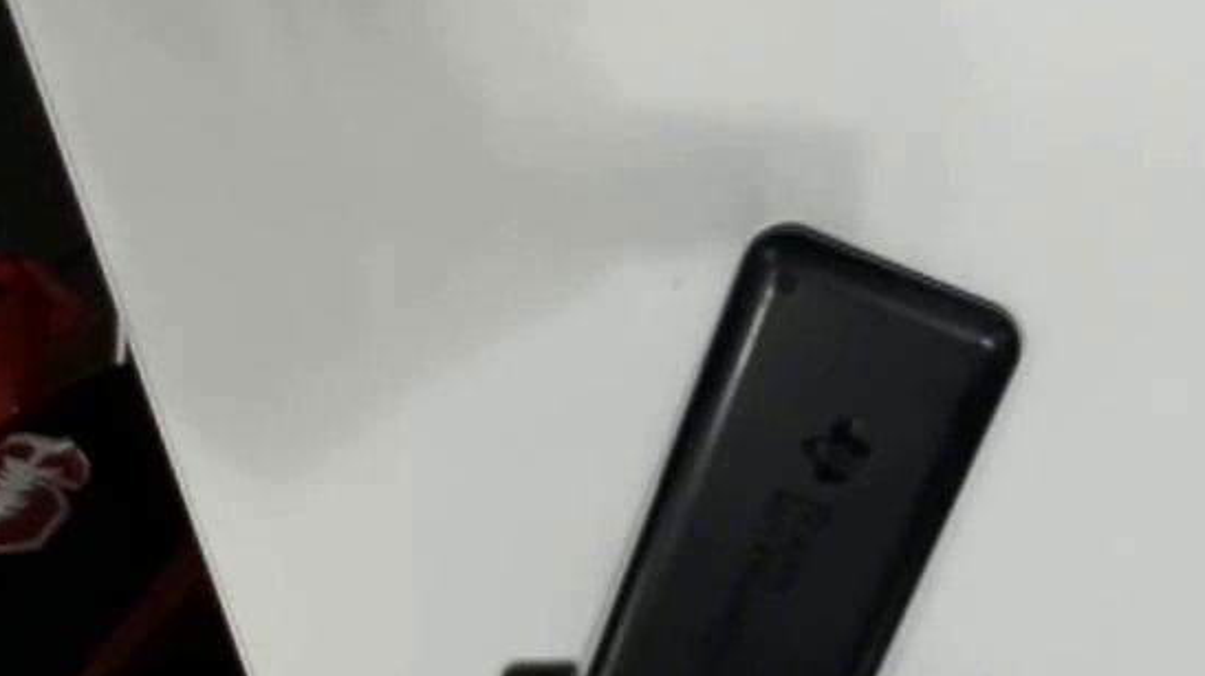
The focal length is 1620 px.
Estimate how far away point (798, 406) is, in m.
0.48
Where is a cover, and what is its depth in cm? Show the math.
Location: (816, 547)
Edge pixels: (659, 489), (910, 591)
Span in pixels = √((910 − 659)² + (591 − 489)²) = 271 px
True span ≈ 8.3 cm
Depth = focal length × true span / span in pixels = 1620 × 8.3 / 271 = 49.6 cm
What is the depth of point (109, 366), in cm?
78.3
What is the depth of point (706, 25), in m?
0.44
